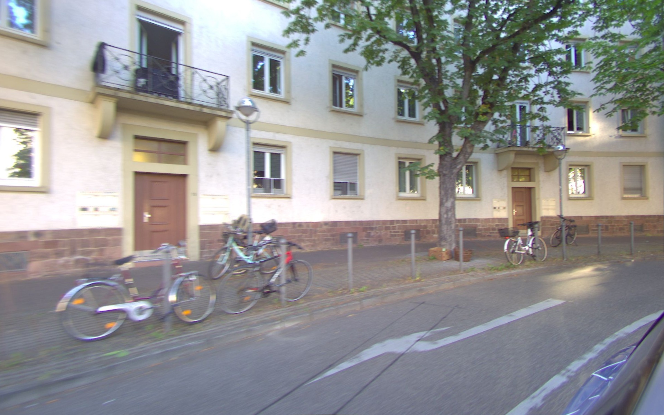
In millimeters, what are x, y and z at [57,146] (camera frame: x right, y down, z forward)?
(-5924, -1209, 7534)

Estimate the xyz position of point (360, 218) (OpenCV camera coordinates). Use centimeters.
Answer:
(121, 52, 1273)

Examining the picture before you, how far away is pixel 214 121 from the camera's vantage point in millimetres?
9329

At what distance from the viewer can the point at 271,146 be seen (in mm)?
11094

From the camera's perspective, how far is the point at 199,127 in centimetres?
960

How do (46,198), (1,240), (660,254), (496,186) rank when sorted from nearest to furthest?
(1,240), (46,198), (660,254), (496,186)

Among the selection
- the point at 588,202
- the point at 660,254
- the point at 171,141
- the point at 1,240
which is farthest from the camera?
the point at 588,202

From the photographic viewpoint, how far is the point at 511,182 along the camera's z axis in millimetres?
15687

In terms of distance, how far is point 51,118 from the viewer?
7451 millimetres

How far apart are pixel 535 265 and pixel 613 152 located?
1240 centimetres

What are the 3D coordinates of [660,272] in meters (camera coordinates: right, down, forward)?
(7.59, 1.52, 7.84)

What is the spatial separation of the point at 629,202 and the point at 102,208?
21872mm

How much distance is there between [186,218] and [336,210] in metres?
5.04

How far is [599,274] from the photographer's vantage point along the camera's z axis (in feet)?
26.0

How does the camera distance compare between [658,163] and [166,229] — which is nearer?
[166,229]

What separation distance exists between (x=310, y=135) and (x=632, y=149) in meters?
16.4

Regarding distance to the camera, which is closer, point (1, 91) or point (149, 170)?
point (1, 91)

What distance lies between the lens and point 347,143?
40.9 ft

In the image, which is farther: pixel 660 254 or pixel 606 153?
pixel 606 153

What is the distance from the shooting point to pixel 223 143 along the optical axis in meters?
10.1

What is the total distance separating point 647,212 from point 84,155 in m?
23.1

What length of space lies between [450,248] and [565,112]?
38.2 feet

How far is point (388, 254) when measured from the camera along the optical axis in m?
10.5
